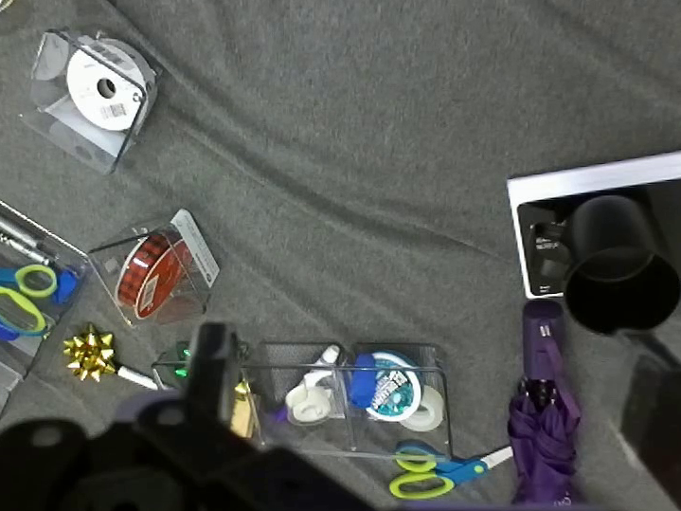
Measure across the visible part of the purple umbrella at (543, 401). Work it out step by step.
True span ≈ 6.5 cm
Edges: (511, 400), (576, 404)
Span in pixels = √((576 − 511)² + (404 − 400)²) = 65 px
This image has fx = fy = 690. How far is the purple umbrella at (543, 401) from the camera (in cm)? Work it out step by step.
Distance = focal length × true span / span in pixels = 690 × 6.5 / 65 = 69.0 cm
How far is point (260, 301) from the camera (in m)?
0.790
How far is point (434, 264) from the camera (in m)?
0.706
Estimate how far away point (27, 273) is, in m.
0.827
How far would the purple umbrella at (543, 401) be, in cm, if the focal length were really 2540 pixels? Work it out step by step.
Distance = focal length × true span / span in pixels = 2540 × 6.5 / 65 = 254.0 cm
